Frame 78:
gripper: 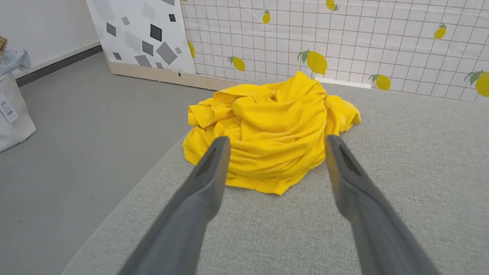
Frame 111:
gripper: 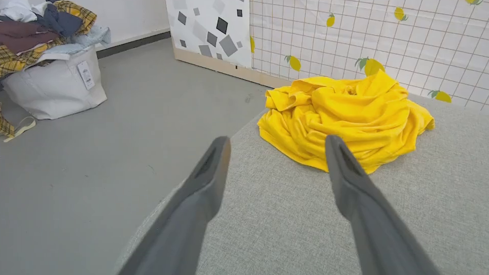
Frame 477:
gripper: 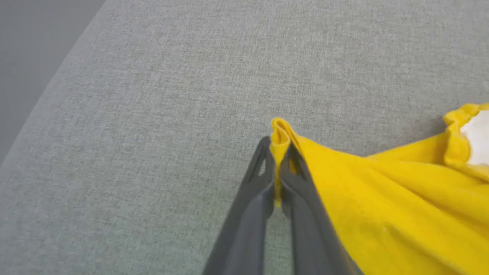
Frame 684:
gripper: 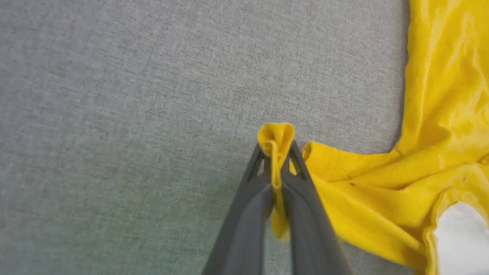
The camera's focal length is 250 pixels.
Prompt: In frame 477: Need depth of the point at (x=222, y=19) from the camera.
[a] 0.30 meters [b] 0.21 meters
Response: b

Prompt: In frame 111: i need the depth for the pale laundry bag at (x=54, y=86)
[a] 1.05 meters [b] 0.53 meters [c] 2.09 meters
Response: a

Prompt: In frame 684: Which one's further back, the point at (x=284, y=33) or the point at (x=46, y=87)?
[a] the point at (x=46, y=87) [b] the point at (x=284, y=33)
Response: b

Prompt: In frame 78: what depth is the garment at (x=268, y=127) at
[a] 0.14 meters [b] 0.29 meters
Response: b

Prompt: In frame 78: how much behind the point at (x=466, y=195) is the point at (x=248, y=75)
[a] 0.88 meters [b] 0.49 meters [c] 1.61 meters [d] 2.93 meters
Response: a

